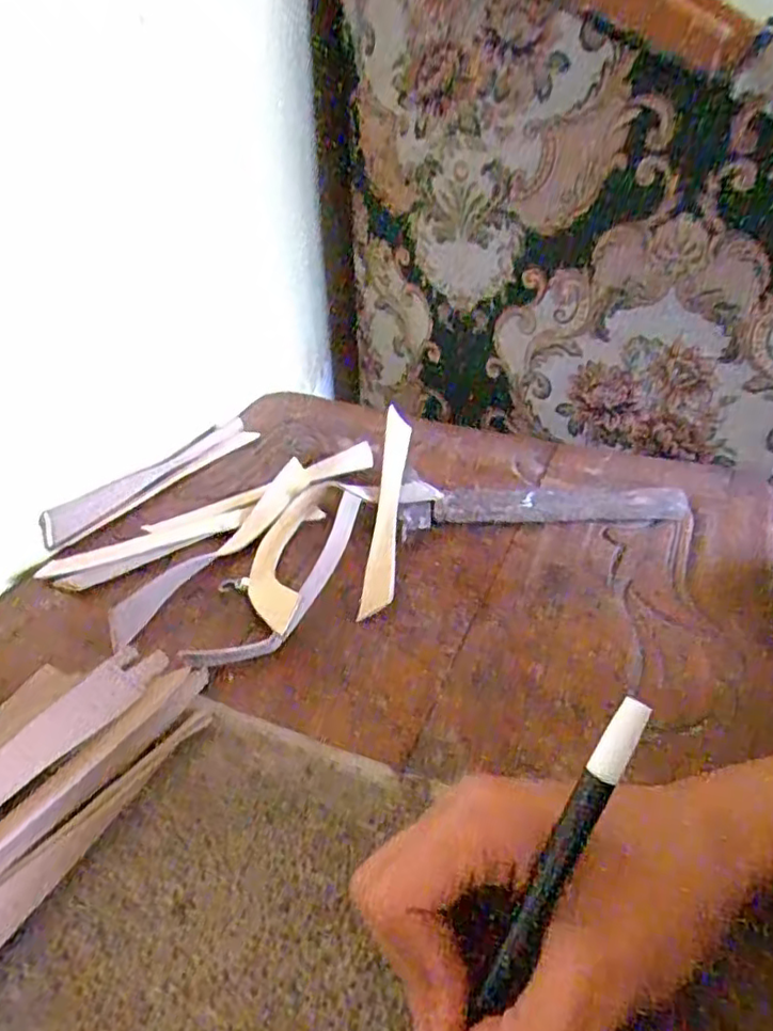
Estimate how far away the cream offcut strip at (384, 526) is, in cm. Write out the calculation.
Opposite edges: (393, 405), (362, 621)
True span ~ 14.9 cm
Span in the image = sqrt((393 - 362)**2 + (621 - 405)**2) = 218 px
Focal length ~ 680 px
Distance = focal length * true span / span in the image = 680 * 14.9 / 218 = 46.5 cm
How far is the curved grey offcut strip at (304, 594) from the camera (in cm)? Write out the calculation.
Opposite edges: (193, 667), (361, 501)
True span ~ 14.4 cm
Span in the image = sqrt((361 - 193)**2 + (667 - 501)**2) = 236 px
Distance = focal length * true span / span in the image = 680 * 14.4 / 236 = 41.5 cm
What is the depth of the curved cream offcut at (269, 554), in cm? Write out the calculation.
Opposite edges: (319, 485), (272, 631)
True span ~ 9.9 cm
Span in the image = sqrt((319 - 272)**2 + (631 - 485)**2) = 153 px
Distance = focal length * true span / span in the image = 680 * 9.9 / 153 = 44.0 cm
